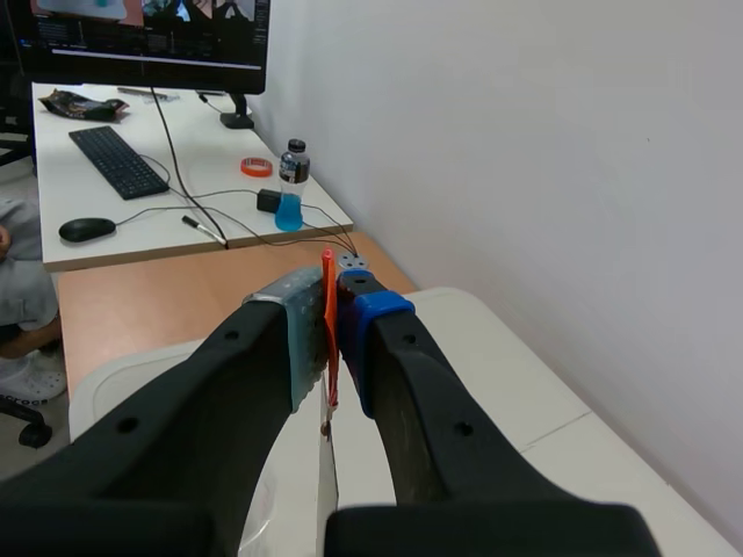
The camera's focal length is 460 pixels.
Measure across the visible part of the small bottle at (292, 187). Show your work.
Physical size ≈ 22.2 cm
Endpoints: (289, 229), (297, 139)
Size in pixels = √((297 − 289)² + (229 − 139)²) = 90 px
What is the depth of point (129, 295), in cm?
85.1
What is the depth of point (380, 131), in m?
1.053
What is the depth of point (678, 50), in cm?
52.9
